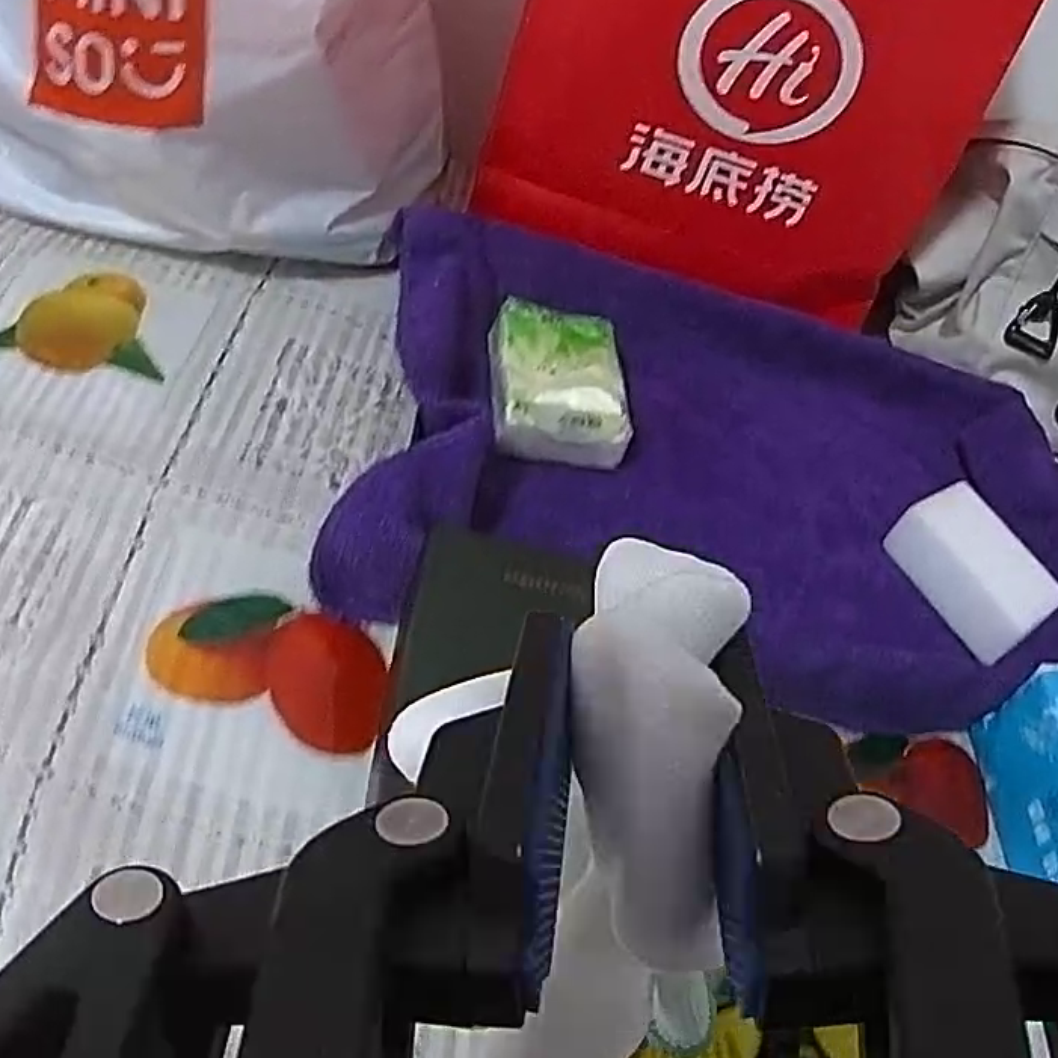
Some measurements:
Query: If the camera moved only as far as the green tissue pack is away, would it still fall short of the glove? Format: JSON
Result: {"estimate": "no"}
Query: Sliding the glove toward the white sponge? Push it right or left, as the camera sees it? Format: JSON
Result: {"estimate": "right"}
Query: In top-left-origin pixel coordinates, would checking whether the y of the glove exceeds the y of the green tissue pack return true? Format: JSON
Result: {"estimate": "yes"}
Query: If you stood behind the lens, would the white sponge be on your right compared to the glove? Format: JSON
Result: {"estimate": "yes"}
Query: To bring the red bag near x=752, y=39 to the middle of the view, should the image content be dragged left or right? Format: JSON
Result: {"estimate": "left"}
